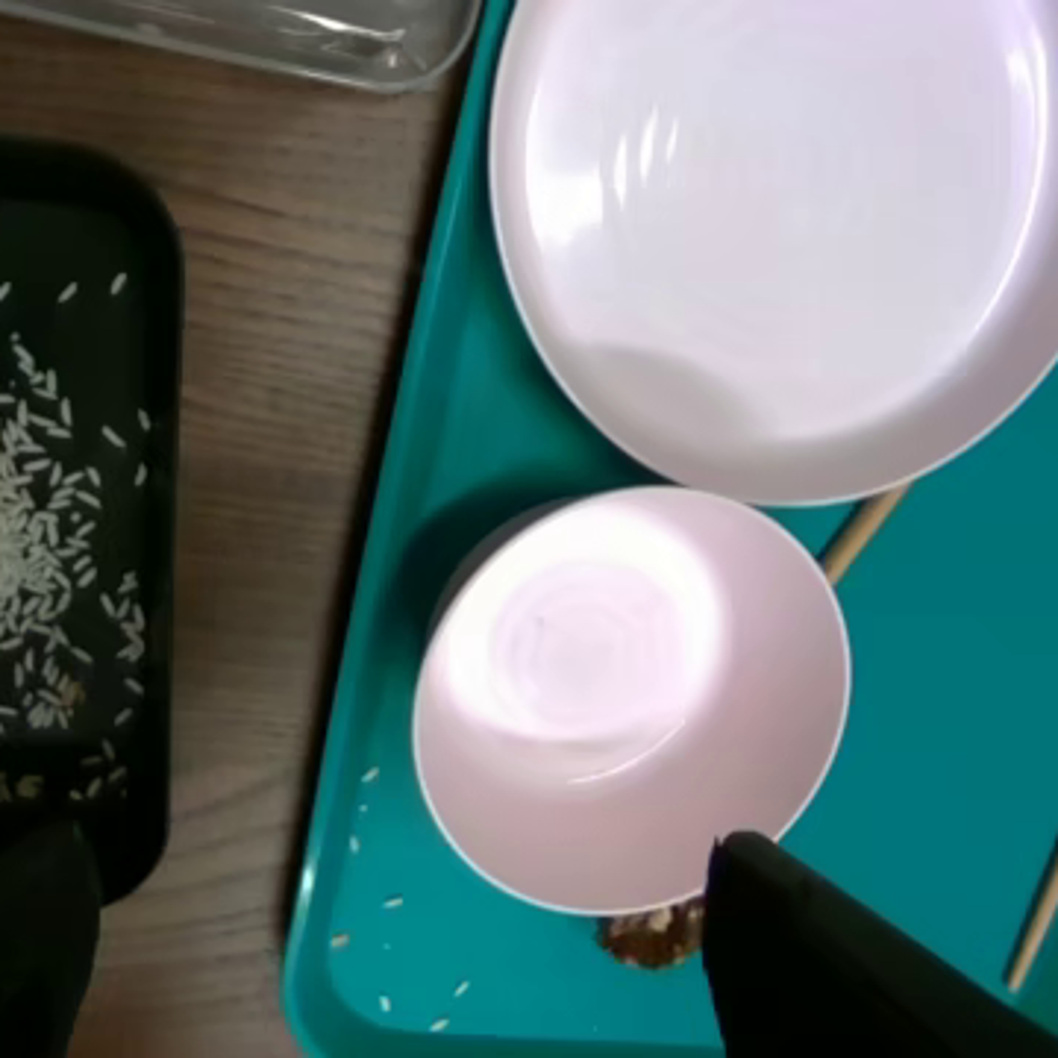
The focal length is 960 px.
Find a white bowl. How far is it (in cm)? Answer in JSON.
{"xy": [633, 665], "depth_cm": 29.3}
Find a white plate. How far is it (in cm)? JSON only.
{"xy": [818, 177], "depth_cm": 26.7}
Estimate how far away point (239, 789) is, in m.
0.286
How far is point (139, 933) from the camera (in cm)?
29.1
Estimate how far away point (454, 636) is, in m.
0.277
